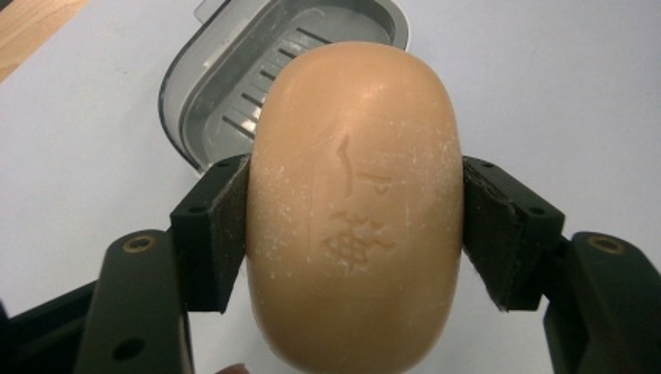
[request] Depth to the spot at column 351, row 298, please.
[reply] 7.9 centimeters
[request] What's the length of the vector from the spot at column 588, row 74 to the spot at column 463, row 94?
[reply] 8.4 centimeters
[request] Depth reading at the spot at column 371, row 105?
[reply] 8.4 centimeters
